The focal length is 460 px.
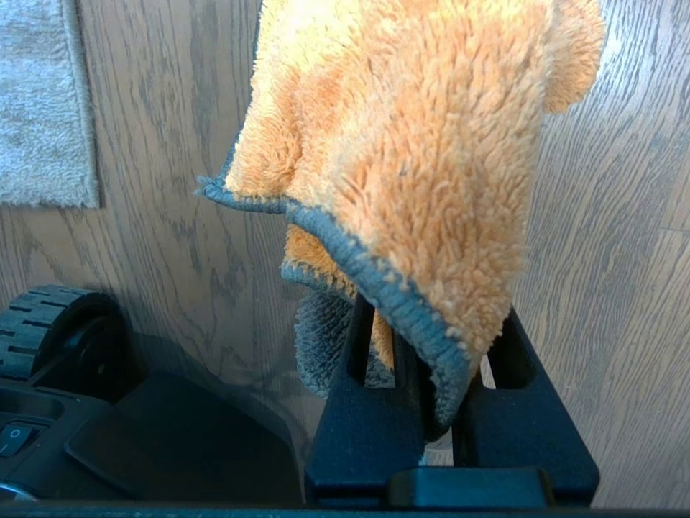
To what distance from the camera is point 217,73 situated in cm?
41.1

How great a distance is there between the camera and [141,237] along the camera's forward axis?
49.1 centimetres

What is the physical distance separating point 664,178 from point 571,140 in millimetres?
93

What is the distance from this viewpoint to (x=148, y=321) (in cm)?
53.3

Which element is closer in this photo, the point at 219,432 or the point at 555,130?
the point at 555,130

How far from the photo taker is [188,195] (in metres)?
0.46

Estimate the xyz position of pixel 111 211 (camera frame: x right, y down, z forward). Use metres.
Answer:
(-0.232, -0.048, 0.483)

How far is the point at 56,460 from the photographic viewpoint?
13.65 inches

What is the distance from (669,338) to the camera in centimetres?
45.0

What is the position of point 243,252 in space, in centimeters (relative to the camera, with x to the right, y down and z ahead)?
(-10.2, -0.8, 47.9)

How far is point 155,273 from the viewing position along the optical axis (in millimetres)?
506

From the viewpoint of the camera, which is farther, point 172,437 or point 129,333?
point 129,333

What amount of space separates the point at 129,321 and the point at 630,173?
0.54 meters

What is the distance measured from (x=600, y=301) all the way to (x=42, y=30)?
0.56 meters

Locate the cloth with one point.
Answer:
(399, 144)

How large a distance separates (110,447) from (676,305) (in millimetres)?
533

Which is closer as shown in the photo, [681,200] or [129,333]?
[681,200]

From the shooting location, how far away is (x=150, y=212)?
1.565ft
